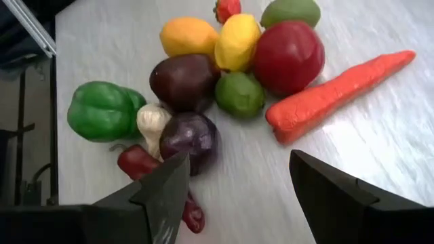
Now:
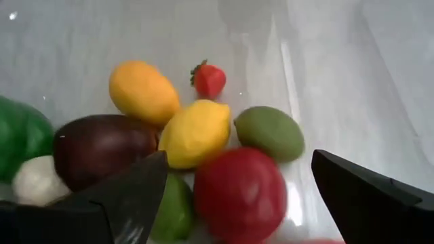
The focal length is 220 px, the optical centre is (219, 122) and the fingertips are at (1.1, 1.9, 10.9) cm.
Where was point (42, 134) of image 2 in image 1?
[137, 97]
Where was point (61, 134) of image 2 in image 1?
[155, 72]
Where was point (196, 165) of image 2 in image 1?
[248, 60]
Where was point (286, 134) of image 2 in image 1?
[301, 4]
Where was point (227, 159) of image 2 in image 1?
[270, 34]
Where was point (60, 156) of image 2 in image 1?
[159, 89]
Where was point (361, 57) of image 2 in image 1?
out of view
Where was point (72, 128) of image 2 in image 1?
[159, 69]
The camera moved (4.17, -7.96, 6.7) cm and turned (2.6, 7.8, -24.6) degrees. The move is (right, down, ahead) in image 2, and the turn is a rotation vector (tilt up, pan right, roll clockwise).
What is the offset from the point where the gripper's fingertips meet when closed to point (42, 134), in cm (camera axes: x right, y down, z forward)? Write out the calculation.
In image 1: (137, 97)
Lens distortion: small
Without the rotation = (137, 97) rotated by (-2.6, -7.8, 24.6) degrees = (120, 66)
Shift in x = 120 - 42 = 78 px
Pixels from centre = 120 - 219 = -99 px
Depth = (focal length × move right - pixels from centre × move ahead) / shift = (220 × 4.17 - (-99) × 6.7) / 78 = (917.4 - (-663.3)) / 78 = 1580.7 / 78 = 20.3 cm
Right of the camera ≈ -16.6 cm
Down from the camera ≈ 1.1 cm
From the fingertips = (right, down, depth) - fingertips = (-16.6, 1.1, 20.3) - (1.1, 1.9, 10.9) = (-17.7, -0.8, 9.4) cm
If I closed now, would that point be between the fingertips? no
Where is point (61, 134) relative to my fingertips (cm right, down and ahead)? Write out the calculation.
In image 1: (155, 72)
Lens distortion: small
Without the rotation = (155, 72) rotated by (-2.6, -7.8, 24.6) degrees = (149, 51)
Shift in x = 149 - 61 = 88 px
Pixels from centre = 149 - 219 = -70 px
Depth = (focal length × move right - pixels from centre × move ahead) / shift = (220 × 4.17 - (-70) × 6.7) / 88 = (917.4 - (-469)) / 88 = 1386.4 / 88 = 15.8 cm
Right of the camera ≈ -11.5 cm
Down from the camera ≈ 0.8 cm
From the fingertips = (right, down, depth) - fingertips = (-11.5, 0.8, 15.8) - (1.1, 1.9, 10.9) = (-12.6, -1.1, 4.9) cm
If I closed now, would that point be between the fingertips? no
